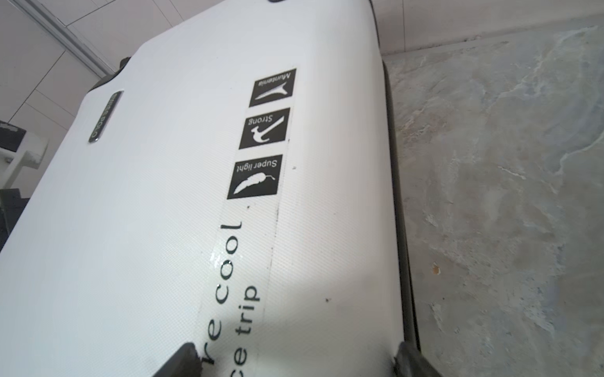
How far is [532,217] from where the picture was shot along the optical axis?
10.43 inches

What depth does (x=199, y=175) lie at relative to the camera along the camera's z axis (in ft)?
0.450

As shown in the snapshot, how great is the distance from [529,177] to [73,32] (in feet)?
3.049

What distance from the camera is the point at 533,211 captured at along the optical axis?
10.52 inches

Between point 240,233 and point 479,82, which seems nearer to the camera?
point 240,233

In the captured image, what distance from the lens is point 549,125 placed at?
30.1 cm

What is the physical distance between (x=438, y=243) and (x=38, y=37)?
912 millimetres

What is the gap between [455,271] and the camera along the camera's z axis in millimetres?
266

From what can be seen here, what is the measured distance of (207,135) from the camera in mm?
146

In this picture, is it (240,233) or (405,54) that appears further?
(405,54)

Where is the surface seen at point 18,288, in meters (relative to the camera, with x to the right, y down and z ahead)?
(-0.192, 0.063, 0.164)

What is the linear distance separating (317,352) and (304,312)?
1.1 cm

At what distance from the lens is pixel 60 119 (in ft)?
2.122

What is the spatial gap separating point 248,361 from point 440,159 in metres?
0.319

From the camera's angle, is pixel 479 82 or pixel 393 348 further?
pixel 479 82

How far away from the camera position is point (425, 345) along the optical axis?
0.245m

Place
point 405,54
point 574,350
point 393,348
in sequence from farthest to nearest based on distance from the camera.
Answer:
point 405,54
point 574,350
point 393,348

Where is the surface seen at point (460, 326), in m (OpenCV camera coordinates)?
(0.146, 0.121, 0.242)

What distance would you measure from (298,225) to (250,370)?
1.91 inches

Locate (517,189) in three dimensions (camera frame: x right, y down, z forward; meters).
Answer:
(0.221, 0.003, 0.282)

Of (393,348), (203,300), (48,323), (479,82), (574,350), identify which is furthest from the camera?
(479,82)

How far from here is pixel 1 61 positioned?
21.90 inches

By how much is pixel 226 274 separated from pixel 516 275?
27.3 centimetres
